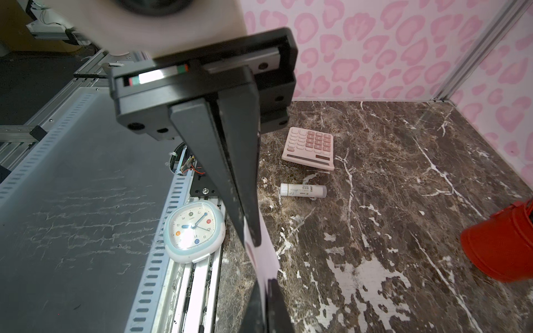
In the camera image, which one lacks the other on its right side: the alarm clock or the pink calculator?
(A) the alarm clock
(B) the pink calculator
(B) the pink calculator
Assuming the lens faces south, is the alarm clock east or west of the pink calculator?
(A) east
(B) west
(A) east
